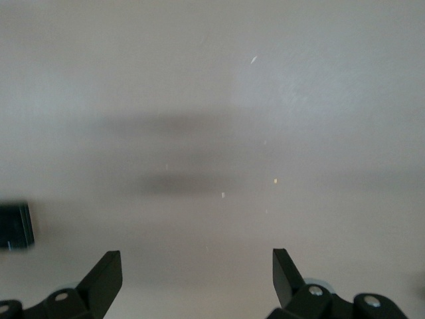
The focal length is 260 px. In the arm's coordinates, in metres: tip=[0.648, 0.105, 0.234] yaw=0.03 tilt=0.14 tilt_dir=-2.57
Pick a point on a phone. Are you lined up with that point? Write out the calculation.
Phone: pixel (14, 225)
Going straight down, the gripper lands at: (223, 171)
Gap right in the image ~ -0.351 m
Gap up in the image ~ -0.096 m
Image right, in the arm's axes = (cos(yaw), sin(yaw)) = (cos(0.03), sin(0.03)) = (1.000, 0.030)
Image up, in the arm's axes = (-sin(yaw), cos(yaw)) = (-0.030, 1.000)
Move = gap right * image right + gap up * image up = -0.351 * (1.000, 0.030) + (-0.096) * (-0.030, 1.000) = (-0.348, -0.107) m
Target = tip + move = (0.648, 0.105) + (-0.348, -0.107) = (0.300, -0.002) m
Length of the move = sqrt((-0.348)**2 + (-0.107)**2) = 0.364 m
Lined up (within 0.02 m)? 0.364 >= 0.02, so no
